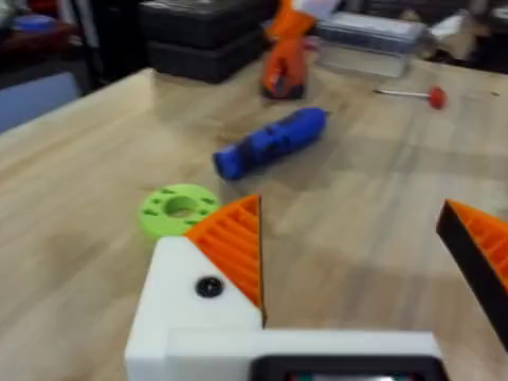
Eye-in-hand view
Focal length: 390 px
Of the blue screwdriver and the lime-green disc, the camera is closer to the lime-green disc.
